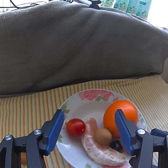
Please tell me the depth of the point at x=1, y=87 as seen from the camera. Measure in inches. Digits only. 7.6
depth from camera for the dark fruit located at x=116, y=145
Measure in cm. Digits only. 15.7
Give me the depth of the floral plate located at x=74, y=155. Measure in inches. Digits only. 5.4
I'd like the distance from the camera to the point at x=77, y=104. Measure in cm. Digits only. 21.3
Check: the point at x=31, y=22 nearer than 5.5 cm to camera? No.
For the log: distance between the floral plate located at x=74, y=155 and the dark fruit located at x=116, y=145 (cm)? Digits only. 7.4
